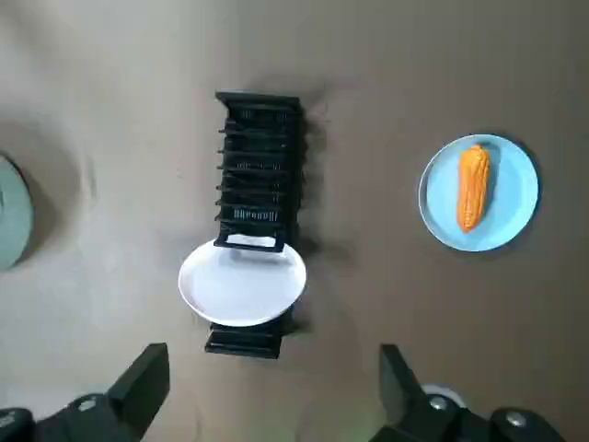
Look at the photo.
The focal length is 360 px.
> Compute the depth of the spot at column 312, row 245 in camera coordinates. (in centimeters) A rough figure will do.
60 cm
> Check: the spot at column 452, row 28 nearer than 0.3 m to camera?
no
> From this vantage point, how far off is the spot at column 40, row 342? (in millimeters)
663 mm
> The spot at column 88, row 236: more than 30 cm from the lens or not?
yes
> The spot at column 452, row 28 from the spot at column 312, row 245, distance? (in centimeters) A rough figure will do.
40 cm
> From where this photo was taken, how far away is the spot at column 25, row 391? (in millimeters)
682 mm
